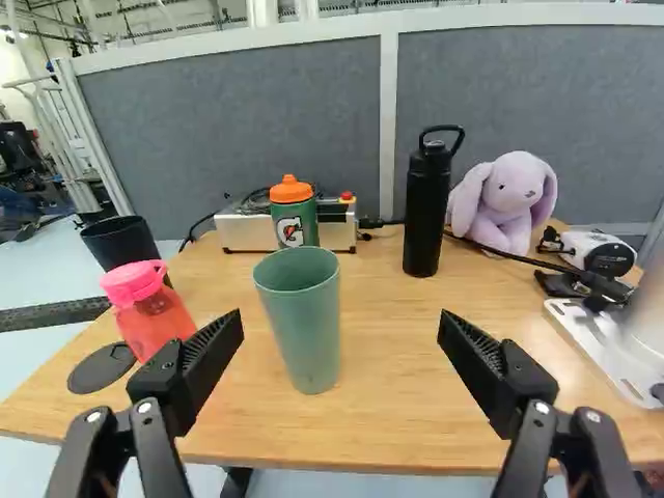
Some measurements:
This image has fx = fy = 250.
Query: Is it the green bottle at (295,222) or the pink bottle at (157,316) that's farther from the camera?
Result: The green bottle, I'd say.
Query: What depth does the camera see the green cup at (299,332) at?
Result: The depth is 240 mm.
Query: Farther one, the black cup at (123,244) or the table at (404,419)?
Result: The black cup is the farther one.
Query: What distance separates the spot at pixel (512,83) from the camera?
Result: Depth: 576 mm.
